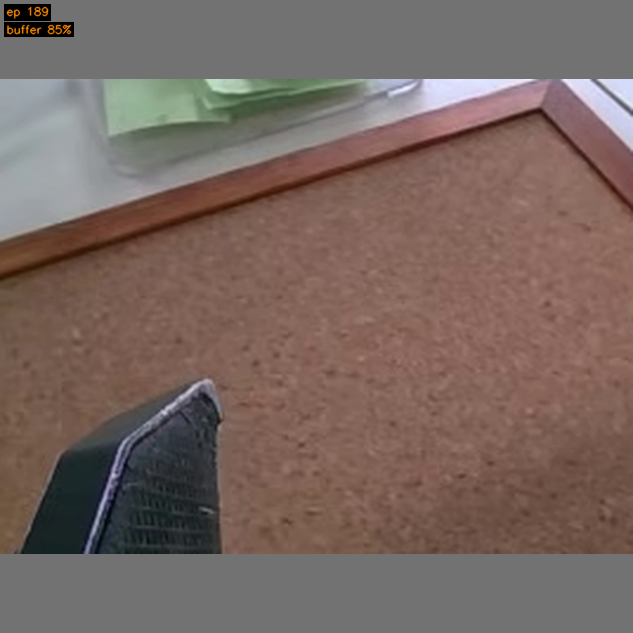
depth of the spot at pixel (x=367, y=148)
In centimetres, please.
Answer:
36.9 centimetres
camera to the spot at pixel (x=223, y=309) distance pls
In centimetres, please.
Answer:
31.9 centimetres
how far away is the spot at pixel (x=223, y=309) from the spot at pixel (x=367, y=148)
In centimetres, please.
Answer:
9.6 centimetres
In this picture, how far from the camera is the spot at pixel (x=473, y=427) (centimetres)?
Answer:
27.8 centimetres
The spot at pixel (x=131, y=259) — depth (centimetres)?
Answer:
33.7 centimetres
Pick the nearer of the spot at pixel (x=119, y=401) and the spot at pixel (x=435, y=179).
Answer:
The spot at pixel (x=119, y=401)
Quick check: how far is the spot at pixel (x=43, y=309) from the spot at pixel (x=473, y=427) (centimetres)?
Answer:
15.0 centimetres
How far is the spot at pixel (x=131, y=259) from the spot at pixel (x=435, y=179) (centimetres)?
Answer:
11.8 centimetres
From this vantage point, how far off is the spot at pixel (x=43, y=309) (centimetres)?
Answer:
32.1 centimetres
